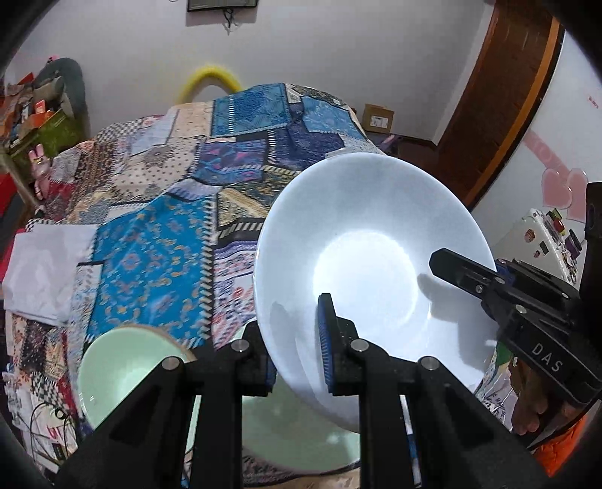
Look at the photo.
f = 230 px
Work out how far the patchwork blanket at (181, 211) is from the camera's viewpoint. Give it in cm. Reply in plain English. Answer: From the viewpoint of this photo, the patchwork blanket at (181, 211) is 35.4 centimetres away.
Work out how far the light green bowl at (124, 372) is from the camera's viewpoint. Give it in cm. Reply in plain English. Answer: From the viewpoint of this photo, the light green bowl at (124, 372) is 17.6 centimetres away.
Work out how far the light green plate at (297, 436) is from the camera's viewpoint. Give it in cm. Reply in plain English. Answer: From the viewpoint of this photo, the light green plate at (297, 436) is 17.1 centimetres away.
